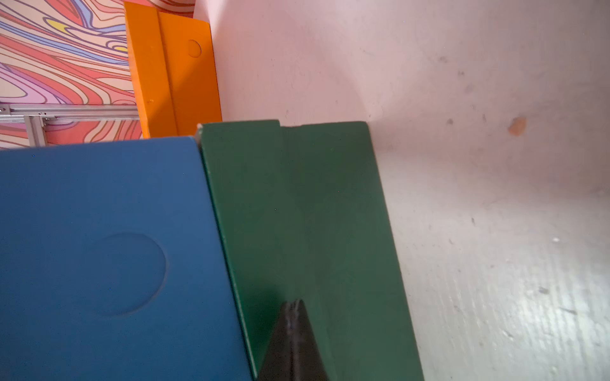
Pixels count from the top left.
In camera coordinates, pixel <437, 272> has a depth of 13.6 cm.
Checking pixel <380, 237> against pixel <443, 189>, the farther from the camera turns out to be pixel <380, 237>.
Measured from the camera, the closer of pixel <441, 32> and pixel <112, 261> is pixel <112, 261>.
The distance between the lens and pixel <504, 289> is 11.0 cm.
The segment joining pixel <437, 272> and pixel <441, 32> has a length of 13.0 cm.
